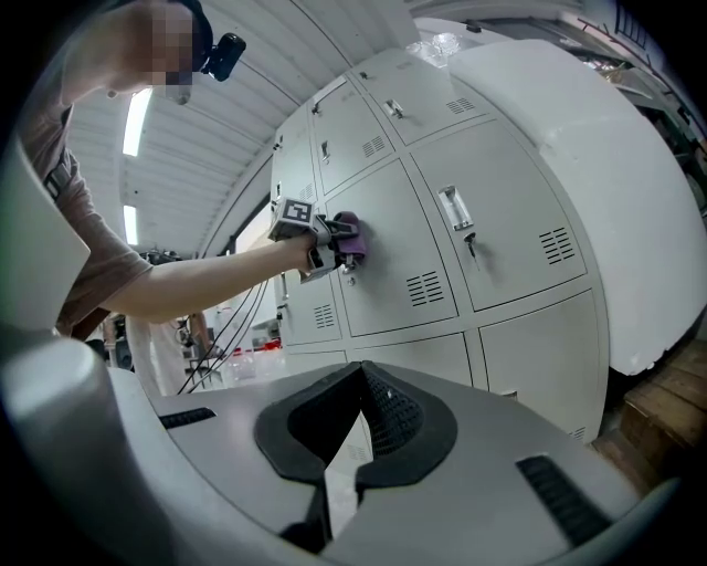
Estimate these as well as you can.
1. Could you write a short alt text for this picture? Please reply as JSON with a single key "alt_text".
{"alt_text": "Fisheye view past a gripper's jaws of a person holding a second gripping device up to a bank of grey metal lockers."}
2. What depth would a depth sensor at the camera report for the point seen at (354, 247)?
Looks like 38.0 centimetres.
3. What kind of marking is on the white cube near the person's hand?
A black-and-white square fiducial marker
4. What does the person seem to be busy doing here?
Using a hand-held gripper on a locker door
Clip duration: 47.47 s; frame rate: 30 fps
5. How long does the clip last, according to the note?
The clip lasts 47.47 seconds.
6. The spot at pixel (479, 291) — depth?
Its depth is about 27.5 centimetres.
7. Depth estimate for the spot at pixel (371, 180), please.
The spot at pixel (371, 180) sits about 41.8 centimetres away.
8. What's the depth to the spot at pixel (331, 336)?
It's about 44.9 centimetres away.
